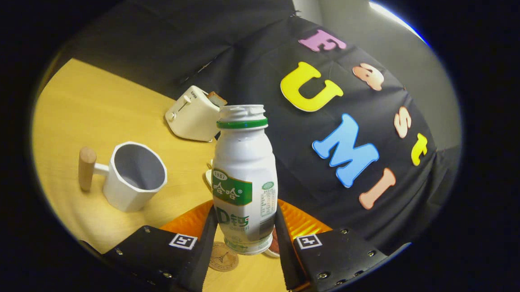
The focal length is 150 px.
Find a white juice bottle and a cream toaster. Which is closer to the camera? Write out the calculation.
White juice bottle: at (245, 174), depth ≈ 9.9 cm
Cream toaster: at (192, 113), depth ≈ 47.9 cm
Compare the depths: 9.9 < 47.9
Answer: white juice bottle
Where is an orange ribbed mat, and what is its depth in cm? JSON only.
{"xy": [303, 222], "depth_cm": 9.6}
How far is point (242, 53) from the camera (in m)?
1.050
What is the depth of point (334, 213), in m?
0.646
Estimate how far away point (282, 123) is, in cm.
81.9
